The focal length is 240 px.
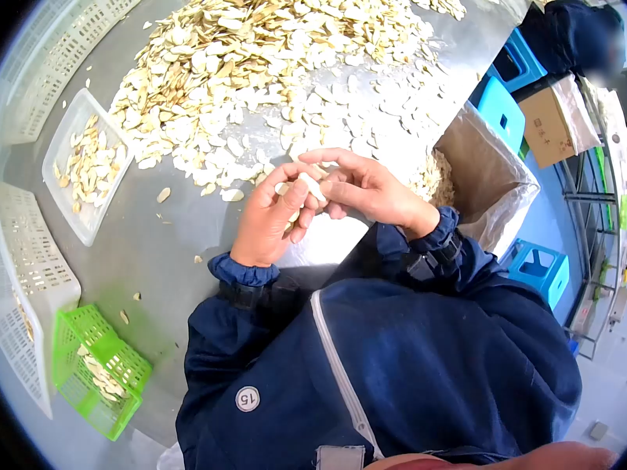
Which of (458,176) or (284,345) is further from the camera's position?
(458,176)

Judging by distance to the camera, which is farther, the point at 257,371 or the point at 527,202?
the point at 527,202

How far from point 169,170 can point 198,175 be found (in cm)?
5.3

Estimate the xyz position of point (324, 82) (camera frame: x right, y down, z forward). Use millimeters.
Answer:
(14, -242, 329)

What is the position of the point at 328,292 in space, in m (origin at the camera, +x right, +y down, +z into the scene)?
(0.017, 0.065, 0.270)

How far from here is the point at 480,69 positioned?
0.358 meters

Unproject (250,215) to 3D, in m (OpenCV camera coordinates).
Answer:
(-0.073, -0.022, 0.274)

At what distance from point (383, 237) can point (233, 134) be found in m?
0.318

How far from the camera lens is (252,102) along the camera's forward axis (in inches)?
12.49

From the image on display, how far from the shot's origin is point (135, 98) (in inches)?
10.02

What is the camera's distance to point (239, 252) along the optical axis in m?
0.285

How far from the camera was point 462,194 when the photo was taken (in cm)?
80.7

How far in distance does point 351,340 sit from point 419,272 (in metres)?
0.147

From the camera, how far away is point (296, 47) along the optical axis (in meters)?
0.284

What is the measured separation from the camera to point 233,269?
11.18 inches

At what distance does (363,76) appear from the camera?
33.4 centimetres

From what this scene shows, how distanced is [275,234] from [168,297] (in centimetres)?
23.5

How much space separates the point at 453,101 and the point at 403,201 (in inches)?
11.46

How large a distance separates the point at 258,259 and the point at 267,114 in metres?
0.214

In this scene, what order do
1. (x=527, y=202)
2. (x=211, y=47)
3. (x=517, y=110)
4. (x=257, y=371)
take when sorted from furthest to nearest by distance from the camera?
(x=517, y=110)
(x=527, y=202)
(x=211, y=47)
(x=257, y=371)

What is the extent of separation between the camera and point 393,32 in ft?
1.037

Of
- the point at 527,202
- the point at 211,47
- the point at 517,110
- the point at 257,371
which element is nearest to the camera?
the point at 257,371

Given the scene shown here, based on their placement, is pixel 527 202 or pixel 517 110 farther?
pixel 517 110
